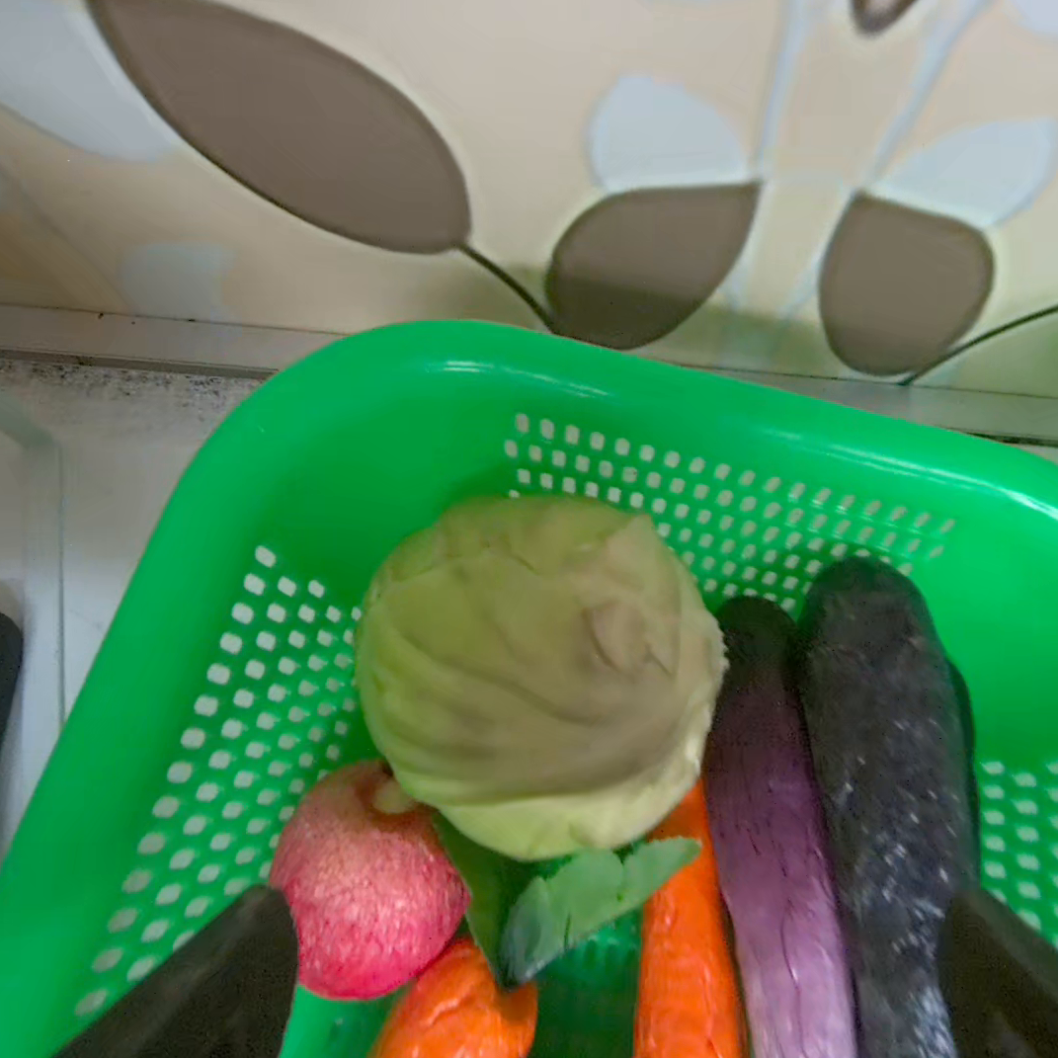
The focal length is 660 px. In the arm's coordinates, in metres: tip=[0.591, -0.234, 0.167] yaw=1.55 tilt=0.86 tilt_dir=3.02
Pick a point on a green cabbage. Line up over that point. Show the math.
Green cabbage: at (535, 677)
Where the gripper would land: (571, 887)
Gap right in the image ≈ -0.012 m
Gap up in the image ≈ 0.044 m
Image right, in the arm's axes = (cos(yaw), sin(yaw)) = (cos(1.55), sin(1.55)) = (0.021, 1.000)
Image up, in the arm's axes = (-sin(yaw), cos(yaw)) = (-1.000, 0.021)
Move = gap right × image right + gap up × image up = -0.012 × (0.021, 1.000) + 0.044 × (-1.000, 0.021) = (-0.044, -0.011) m
New position = tip + move = (0.591, -0.234) + (-0.044, -0.011) = (0.547, -0.245) m
Distance to move = √((-0.044)² + (-0.011)²) = 0.045 m
Lined up before moving (within 0.02 m)? 0.045 ≥ 0.02, so no
